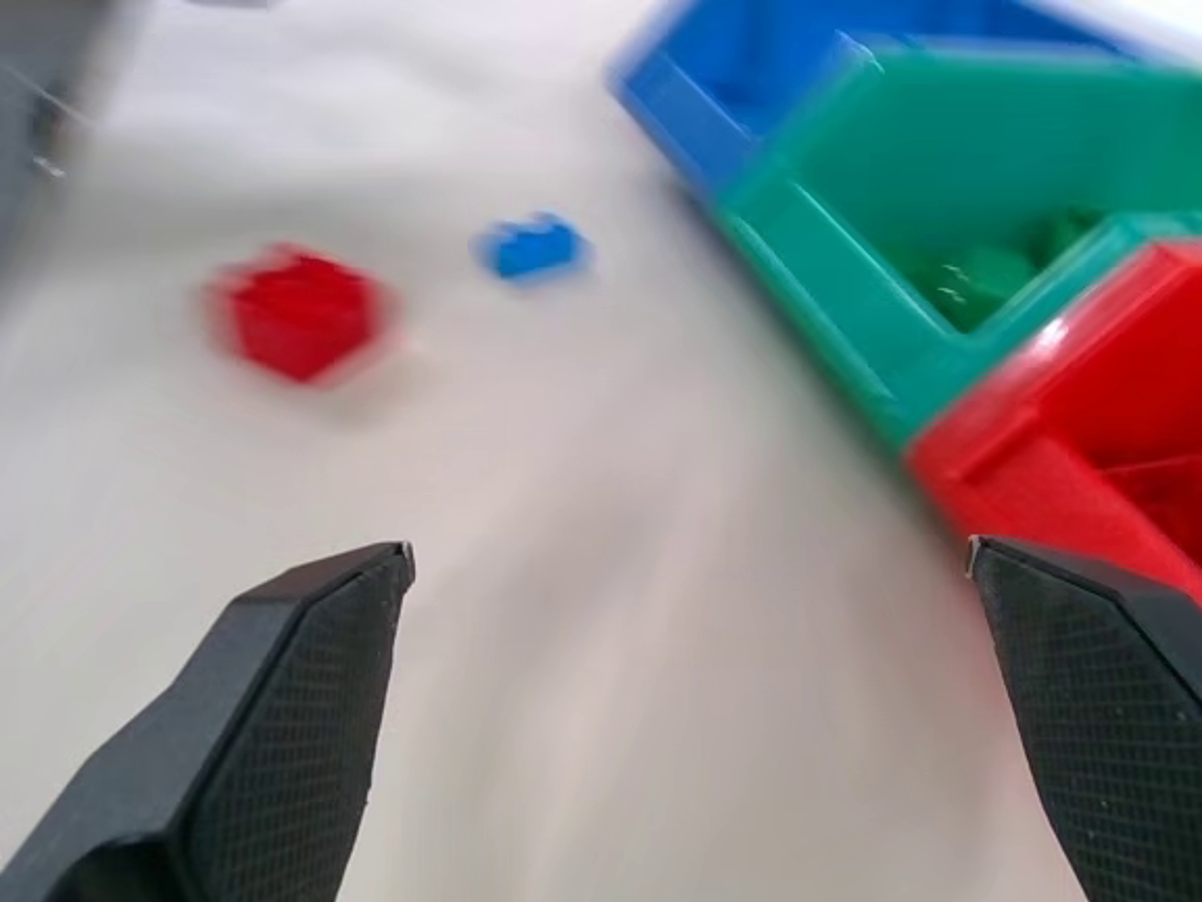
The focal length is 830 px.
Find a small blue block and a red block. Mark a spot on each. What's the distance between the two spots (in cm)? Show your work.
Small blue block: pixel (516, 251), depth: about 26.6 cm
Red block: pixel (299, 312), depth: about 21.0 cm
Difference across the image: about 5.6 cm
Depth difference = 26.6 - 21.0 = 5.6 cm
Distance = sqrt(difference across the image^2 + depth difference^2) = sqrt(5.6^2 + 5.6^2) = 7.9 cm
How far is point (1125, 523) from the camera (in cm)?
15.4
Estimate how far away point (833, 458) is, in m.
0.22
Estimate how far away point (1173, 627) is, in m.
0.07
